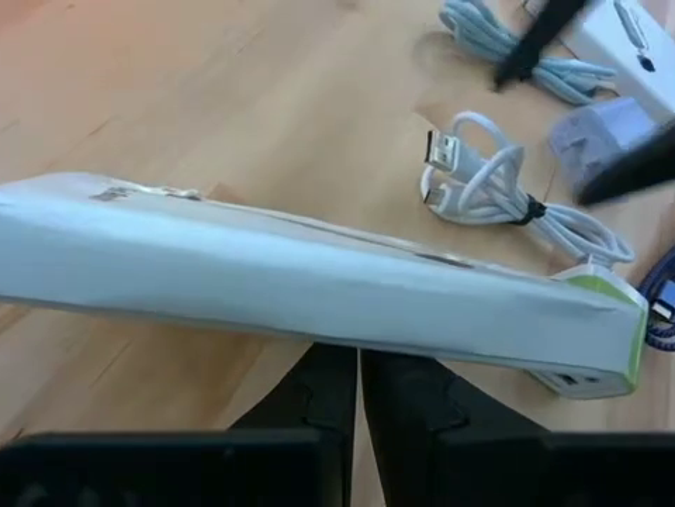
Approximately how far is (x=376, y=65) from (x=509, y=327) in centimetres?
17.0

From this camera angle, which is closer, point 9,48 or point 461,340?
point 461,340

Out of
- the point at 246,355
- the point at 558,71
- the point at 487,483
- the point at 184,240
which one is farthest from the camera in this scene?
the point at 558,71

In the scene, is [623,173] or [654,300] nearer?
[623,173]

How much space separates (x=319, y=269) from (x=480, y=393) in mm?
30

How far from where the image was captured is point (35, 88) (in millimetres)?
145

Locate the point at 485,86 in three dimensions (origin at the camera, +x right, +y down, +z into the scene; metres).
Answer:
(0.079, -0.089, 0.246)

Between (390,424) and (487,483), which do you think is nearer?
(487,483)

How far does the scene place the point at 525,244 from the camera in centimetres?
21.3

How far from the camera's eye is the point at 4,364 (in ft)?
0.378

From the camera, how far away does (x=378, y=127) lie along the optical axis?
0.202 m

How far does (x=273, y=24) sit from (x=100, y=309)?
0.172 metres

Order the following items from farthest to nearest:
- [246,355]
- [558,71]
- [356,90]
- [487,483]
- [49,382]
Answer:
[558,71] > [356,90] > [246,355] > [49,382] > [487,483]

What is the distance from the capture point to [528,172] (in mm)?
233

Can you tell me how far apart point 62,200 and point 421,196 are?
15.4 centimetres

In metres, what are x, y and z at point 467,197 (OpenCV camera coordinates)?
(0.054, -0.023, 0.192)

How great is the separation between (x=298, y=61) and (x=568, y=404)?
18.3 centimetres

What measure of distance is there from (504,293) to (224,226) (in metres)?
0.048

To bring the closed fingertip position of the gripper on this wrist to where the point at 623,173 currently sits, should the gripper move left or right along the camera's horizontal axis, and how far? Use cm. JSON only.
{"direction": "right", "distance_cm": 6.8}

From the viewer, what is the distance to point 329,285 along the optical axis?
72 mm

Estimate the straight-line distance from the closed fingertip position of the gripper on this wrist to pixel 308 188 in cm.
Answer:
8.1

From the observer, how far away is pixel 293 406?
6.3 centimetres

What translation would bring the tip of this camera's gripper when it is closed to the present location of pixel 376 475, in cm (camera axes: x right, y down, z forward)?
(0.7, 5.1, 3.7)

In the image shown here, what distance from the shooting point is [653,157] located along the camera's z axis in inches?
4.53

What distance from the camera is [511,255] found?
20.7 centimetres

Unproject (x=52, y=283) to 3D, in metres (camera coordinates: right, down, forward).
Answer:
(-0.041, 0.004, 0.063)

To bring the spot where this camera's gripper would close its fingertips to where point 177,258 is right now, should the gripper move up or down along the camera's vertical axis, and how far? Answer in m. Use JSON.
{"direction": "up", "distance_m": 0.019}
